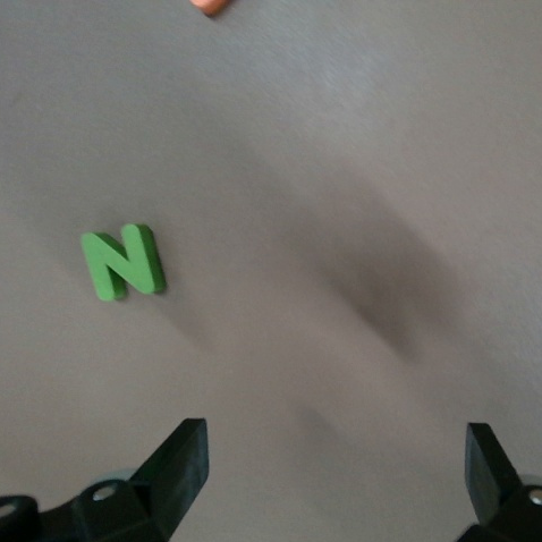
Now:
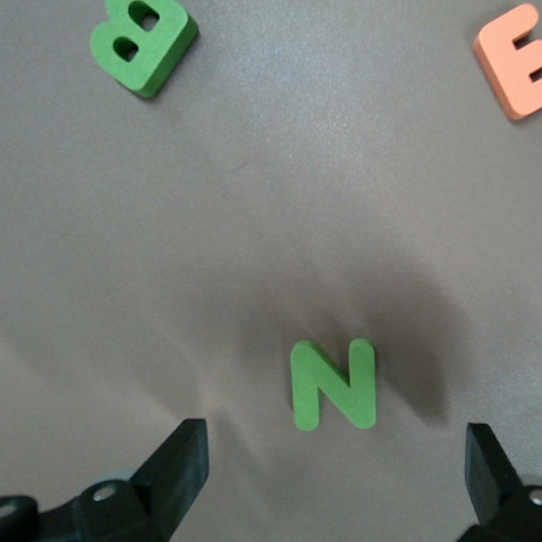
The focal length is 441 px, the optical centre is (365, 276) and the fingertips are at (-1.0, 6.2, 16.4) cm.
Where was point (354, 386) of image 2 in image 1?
[131, 259]
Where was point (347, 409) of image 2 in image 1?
[131, 279]
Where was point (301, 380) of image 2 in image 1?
[92, 260]
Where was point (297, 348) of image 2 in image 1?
[85, 236]
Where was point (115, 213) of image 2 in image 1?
out of view
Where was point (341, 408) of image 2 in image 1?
[127, 279]
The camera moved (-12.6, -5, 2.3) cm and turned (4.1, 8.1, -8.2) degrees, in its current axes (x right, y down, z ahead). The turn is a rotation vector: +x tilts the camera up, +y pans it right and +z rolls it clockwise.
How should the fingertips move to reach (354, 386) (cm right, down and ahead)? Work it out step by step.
In image 1: (131, 259)
Lens distortion: small
With the camera's turn undone = (131, 259) rotated by (-4.1, -8.1, 8.2) degrees = (48, 250)
Parallax in x = 48 - 354 = -306 px
Pixels from centre = 48 - 365 = -317 px
Depth = (focal length * move right - pixels from centre * move ahead) / parallax = (441 * (-12.6) - (-317) * 2.3) / (-306) = (-5556.6 - (-729.1)) / (-306) = -4827.5 / (-306) = 15.8 cm
Right of the camera = (x - centre x) * depth / focal length = (354 - 365) * 15.8 / 441 = -0.4 cm
Down from the camera = (y - centre y) * depth / focal length = (386 - 276) * 15.8 / 441 = 3.9 cm
Offset = (right, down, depth) - fingertips = (-0.4, 3.9, 15.8) - (-1.0, 6.2, 16.4) = (0.6, -2.3, -0.6) cm
Between the fingers? no
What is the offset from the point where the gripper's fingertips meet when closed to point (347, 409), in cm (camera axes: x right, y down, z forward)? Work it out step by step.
In image 1: (131, 279)
Lens distortion: small
With the camera's turn undone = (131, 279) rotated by (-4.1, -8.1, 8.2) degrees = (44, 271)
Parallax in x = 44 - 347 = -303 px
Pixels from centre = 44 - 365 = -321 px
Depth = (focal length * move right - pixels from centre * move ahead) / parallax = (441 * (-12.6) - (-321) * 2.3) / (-303) = (-5556.6 - (-738.3)) / (-303) = -4818.3 / (-303) = 15.9 cm
Right of the camera = (x - centre x) * depth / focal length = (347 - 365) * 15.9 / 441 = -0.6 cm
Down from the camera = (y - centre y) * depth / focal length = (409 - 276) * 15.9 / 441 = 4.8 cm
Offset = (right, down, depth) - fingertips = (-0.6, 4.8, 15.9) - (-1.0, 6.2, 16.4) = (0.4, -1.4, -0.5) cm
Between the fingers? maybe
